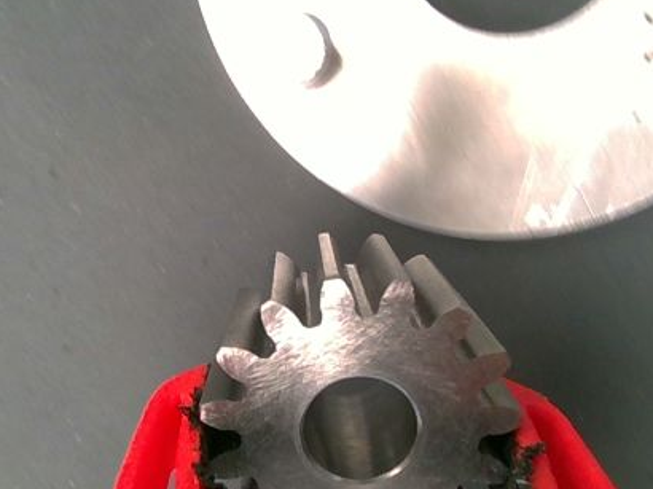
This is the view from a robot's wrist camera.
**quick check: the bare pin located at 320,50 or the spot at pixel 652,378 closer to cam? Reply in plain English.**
The bare pin located at 320,50 is the nearer one.

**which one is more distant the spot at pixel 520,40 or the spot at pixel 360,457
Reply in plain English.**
It's the spot at pixel 520,40.

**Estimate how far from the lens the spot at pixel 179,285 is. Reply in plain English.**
It's about 6.1 inches away.

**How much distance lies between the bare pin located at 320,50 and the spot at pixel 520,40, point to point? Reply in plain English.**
Estimated: 1.7 inches.

